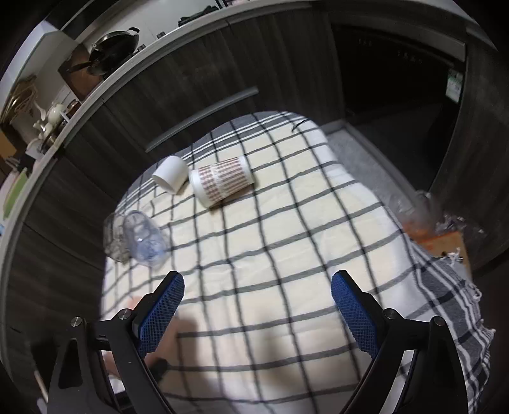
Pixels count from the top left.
Is it left or right that the white cup at column 172, row 173 needs to move in order to be horizontally centred in the image?
Answer: right
in terms of distance from the camera, is the checked cloth at column 267, row 342 farther or closer than the patterned paper cup at column 214, row 182?
Answer: closer
To reach the checked cloth at column 267, row 342, which way would the white cup at column 172, row 173 need to slide across the image, right or left?
Answer: right
For grasp planning: is the width of the patterned paper cup at column 214, row 182 less than 4.1 cm?
Answer: no
The location of the white cup at column 172, row 173: how do I move the patterned paper cup at column 214, row 182 there, using the camera's left/right, up/down and forward/back? [cm] A rough figure will do.
Answer: left by 11 cm, up by 3 cm, forward by 7 cm
Toward the white cup at column 172, row 173, does the checked cloth at column 267, row 342 need to move up or down in the image?
Answer: up
